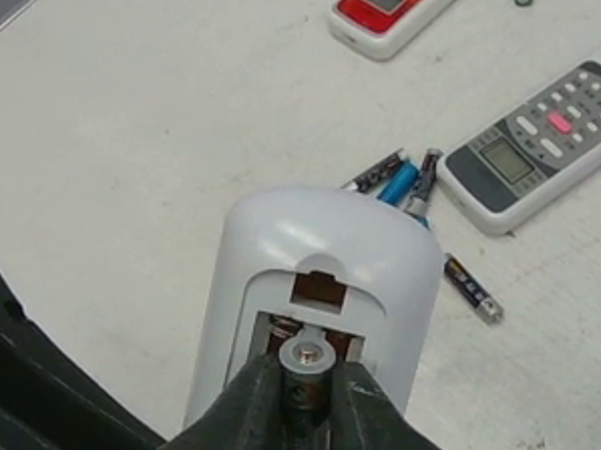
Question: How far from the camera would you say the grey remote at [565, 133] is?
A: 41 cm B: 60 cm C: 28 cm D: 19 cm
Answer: A

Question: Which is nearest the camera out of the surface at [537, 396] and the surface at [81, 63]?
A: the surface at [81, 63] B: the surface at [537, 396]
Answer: B

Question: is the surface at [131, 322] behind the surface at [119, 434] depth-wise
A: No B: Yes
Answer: B

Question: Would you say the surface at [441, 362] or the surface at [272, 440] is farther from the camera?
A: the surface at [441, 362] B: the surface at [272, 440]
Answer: A

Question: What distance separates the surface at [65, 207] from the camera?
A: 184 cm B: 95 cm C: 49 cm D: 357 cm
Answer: C

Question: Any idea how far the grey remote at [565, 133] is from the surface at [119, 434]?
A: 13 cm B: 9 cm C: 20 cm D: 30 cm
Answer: D

